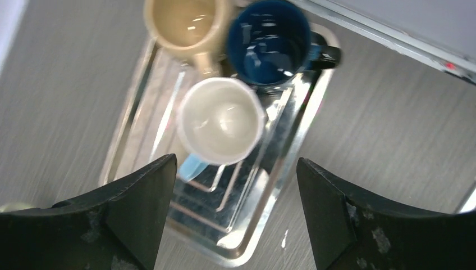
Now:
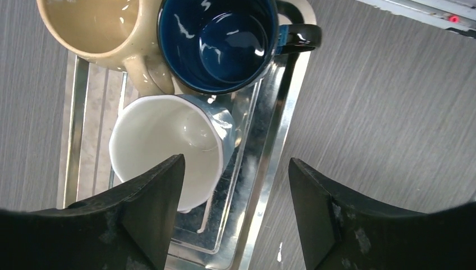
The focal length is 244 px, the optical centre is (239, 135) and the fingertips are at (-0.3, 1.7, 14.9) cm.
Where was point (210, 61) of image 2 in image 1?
[252, 68]
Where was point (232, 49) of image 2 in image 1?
[269, 63]
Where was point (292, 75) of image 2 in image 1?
[315, 86]
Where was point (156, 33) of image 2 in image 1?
[222, 40]
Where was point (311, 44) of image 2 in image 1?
[335, 61]
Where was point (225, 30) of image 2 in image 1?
[268, 48]
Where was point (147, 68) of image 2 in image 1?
[210, 63]
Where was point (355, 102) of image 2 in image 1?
[362, 116]
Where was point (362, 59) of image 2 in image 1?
[371, 84]
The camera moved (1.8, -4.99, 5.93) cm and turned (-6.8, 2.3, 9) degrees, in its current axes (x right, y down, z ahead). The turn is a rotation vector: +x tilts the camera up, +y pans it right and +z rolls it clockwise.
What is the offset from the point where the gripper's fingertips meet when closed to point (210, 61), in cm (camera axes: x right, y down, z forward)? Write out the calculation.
In image 1: (252, 68)
Lens distortion: small
Corrected for the turn = (252, 68) rotated by (6.8, -2.3, -9) degrees = (229, 35)
Parallax in y = 35 − 61 = -26 px
Pixels from centre = 35 − 135 = -100 px
Depth = (focal length × move down − pixels from centre × move ahead) ÷ parallax = (244 × (-4.99) − (-100) × 5.93) ÷ (-26) = (-1217.56 − (-593)) ÷ (-26) = -624.56 ÷ (-26) = 24.0 cm
Right of the camera = (x − centre x) × depth ÷ focal length = (210 − 239) × 24.0 ÷ 244 = -2.9 cm
Down from the camera = (y − centre y) × depth ÷ focal length = (61 − 135) × 24.0 ÷ 244 = -7.3 cm
From the fingertips = (right, down, depth) − fingertips = (-2.9, -7.3, 24.0) − (-0.3, 1.7, 14.9) = (-2.6, -9.0, 9.1) cm
Between the fingers? no
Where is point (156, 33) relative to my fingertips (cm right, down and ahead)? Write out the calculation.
In image 1: (222, 40)
Lens distortion: small
Corrected for the turn = (222, 40) rotated by (6.8, -2.3, -9) degrees = (193, 9)
Parallax in x = 193 − 156 = 37 px
Pixels from centre = 193 − 239 = -46 px
Depth = (focal length × move right − pixels from centre × move ahead) ÷ parallax = (244 × 1.8 − (-46) × 5.93) ÷ 37 = (439.2 − (-272.78)) ÷ 37 = 711.98 ÷ 37 = 19.2 cm
Right of the camera = (x − centre x) × depth ÷ focal length = (156 − 239) × 19.2 ÷ 244 = -6.5 cm
Down from the camera = (y − centre y) × depth ÷ focal length = (33 − 135) × 19.2 ÷ 244 = -8.0 cm
From the fingertips = (right, down, depth) − fingertips = (-6.5, -8.0, 19.2) − (-0.3, 1.7, 14.9) = (-6.2, -9.7, 4.3) cm
Between the fingers? no
